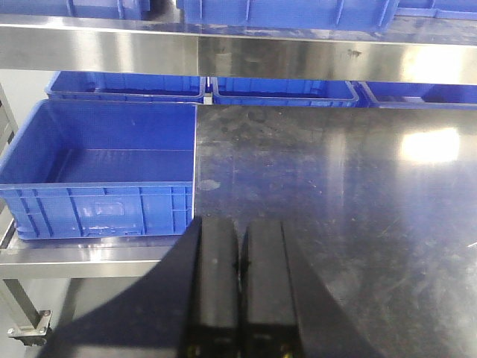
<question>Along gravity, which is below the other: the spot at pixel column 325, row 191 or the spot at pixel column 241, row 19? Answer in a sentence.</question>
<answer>The spot at pixel column 325, row 191 is lower.</answer>
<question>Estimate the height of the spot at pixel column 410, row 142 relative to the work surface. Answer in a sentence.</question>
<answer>It's 0.0 centimeters up.</answer>
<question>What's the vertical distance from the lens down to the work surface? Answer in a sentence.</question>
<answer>The camera is at 28.2 centimeters.</answer>
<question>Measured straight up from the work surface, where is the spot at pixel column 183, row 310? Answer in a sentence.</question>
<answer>Its height is 21.5 centimeters.</answer>
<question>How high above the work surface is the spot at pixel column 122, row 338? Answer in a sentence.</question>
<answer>It's 22.0 centimeters up.</answer>
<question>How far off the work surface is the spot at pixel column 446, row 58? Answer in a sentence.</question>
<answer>It's 8.2 centimeters up.</answer>
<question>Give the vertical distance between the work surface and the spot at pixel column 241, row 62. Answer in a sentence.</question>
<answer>Its height is 6.9 centimeters.</answer>
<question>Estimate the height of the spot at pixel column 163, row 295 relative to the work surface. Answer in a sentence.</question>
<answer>It's 21.1 centimeters up.</answer>
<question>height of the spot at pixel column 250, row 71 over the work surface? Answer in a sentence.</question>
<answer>It's 5.6 centimeters up.</answer>
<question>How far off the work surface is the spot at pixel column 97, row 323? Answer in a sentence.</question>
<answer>It's 21.8 centimeters up.</answer>
